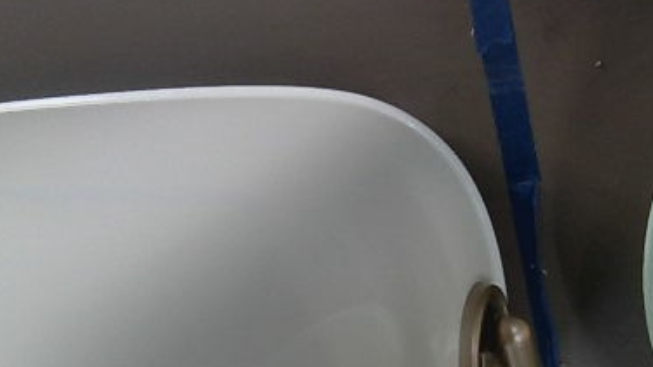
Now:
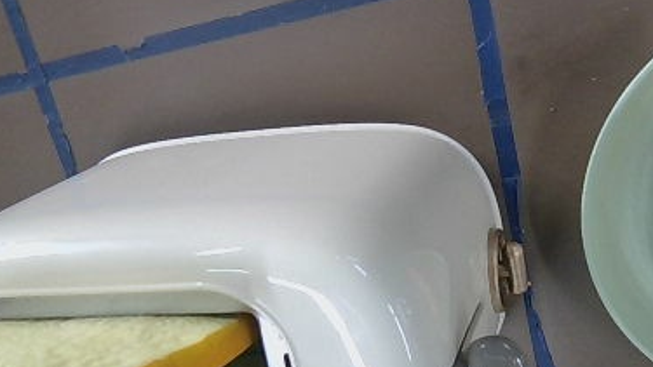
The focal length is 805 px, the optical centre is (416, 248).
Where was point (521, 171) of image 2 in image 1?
[541, 172]
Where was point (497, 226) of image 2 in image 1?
[489, 280]
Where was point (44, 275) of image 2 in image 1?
out of view
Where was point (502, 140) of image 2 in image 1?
[508, 117]
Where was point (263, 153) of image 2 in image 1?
[69, 143]
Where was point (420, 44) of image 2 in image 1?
out of view
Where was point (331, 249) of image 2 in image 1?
out of view
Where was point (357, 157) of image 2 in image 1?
[207, 159]
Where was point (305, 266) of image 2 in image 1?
out of view
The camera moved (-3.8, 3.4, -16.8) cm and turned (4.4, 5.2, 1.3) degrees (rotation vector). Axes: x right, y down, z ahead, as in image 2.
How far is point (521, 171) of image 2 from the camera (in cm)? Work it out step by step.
Match in image 1: (541, 172)
Lens distortion: small
Corrected for the turn = (541, 172) rotated by (-4.4, -5.2, -1.3) degrees = (466, 233)
Shift in y = 233 - 171 = 62 px
Pixels from centre = 233 - 248 = -15 px
Depth = (focal length · move down - pixels from centre · move ahead) / shift = (805 · 3.4 - (-15) · (-16.8)) / 62 = (2737 - 252) / 62 = 2485 / 62 = 40.1 cm
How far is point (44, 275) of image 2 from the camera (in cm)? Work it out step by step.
Match in image 1: out of view, so can't triangulate
Estimated depth ≈ 28.9 cm
